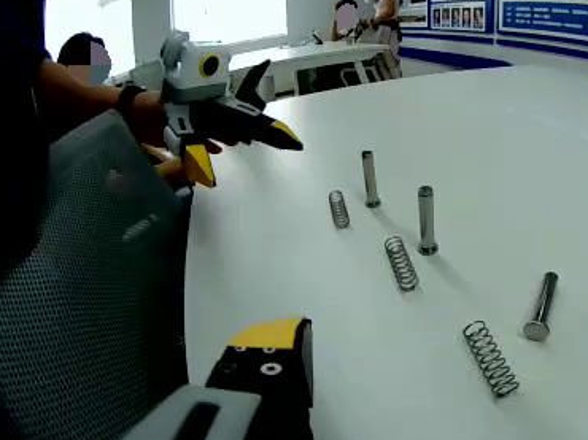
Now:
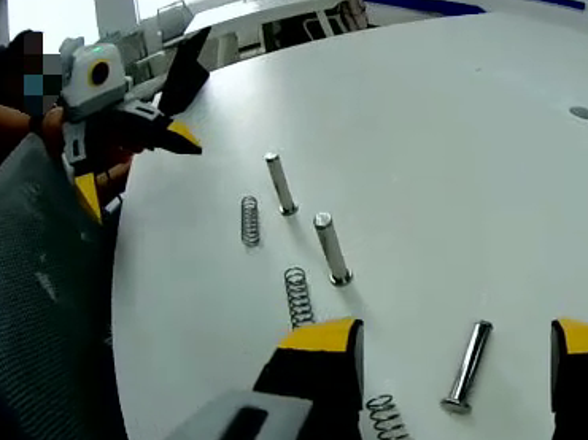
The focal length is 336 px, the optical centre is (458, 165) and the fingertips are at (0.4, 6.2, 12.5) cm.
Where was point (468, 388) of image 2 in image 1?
[545, 315]
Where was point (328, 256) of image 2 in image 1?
[423, 227]
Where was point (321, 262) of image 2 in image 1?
[411, 237]
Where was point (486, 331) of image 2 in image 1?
[553, 279]
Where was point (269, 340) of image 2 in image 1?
[374, 297]
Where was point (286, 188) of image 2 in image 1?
[374, 183]
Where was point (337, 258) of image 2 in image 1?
[430, 230]
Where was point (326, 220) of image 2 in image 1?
[430, 190]
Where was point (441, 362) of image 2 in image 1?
[521, 298]
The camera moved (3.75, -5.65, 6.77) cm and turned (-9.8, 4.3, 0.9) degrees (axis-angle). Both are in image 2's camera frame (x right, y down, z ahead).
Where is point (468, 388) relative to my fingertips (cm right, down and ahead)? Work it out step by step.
In image 1: (545, 315)
Lens distortion: too large to triangulate
Estimated depth ≈ 15.2 cm
Right of the camera ≈ 0.5 cm
Down from the camera ≈ 12.0 cm
Offset = (right, down, depth) - fingertips = (0.5, 12.0, 15.2) - (0.4, 6.2, 12.5) = (0.1, 5.8, 2.7) cm
Would closing now pinch that exact spot? no
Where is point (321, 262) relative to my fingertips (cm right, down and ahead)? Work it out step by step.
In image 1: (411, 237)
Lens distortion: too large to triangulate
Estimated depth ≈ 22.6 cm
Right of the camera ≈ -10.1 cm
Down from the camera ≈ 7.2 cm
Offset = (right, down, depth) - fingertips = (-10.1, 7.2, 22.6) - (0.4, 6.2, 12.5) = (-10.5, 1.0, 10.1) cm
Would closing now pinch that exact spot? no
